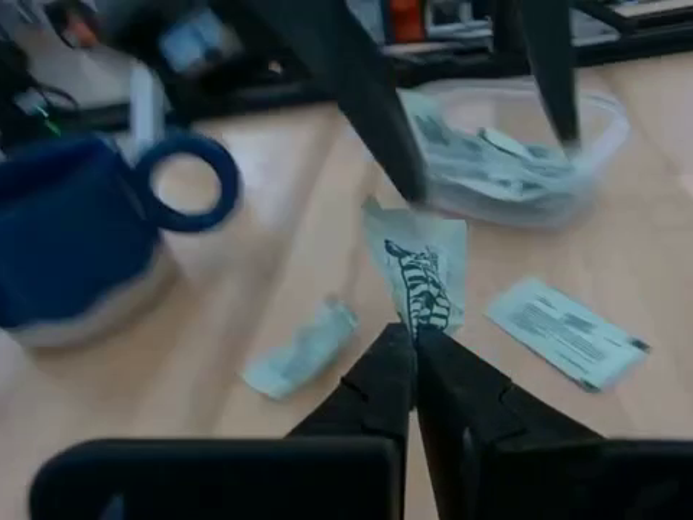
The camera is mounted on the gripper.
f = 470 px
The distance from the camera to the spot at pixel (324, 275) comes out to 270 mm.
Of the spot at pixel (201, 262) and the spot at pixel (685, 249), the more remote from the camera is the spot at pixel (201, 262).
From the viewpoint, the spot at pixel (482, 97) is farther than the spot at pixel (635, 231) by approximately 137 mm.
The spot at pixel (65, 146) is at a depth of 283 mm.
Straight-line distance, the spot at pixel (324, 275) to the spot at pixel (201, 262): 91 mm.
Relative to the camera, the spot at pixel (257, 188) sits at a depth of 375 mm.
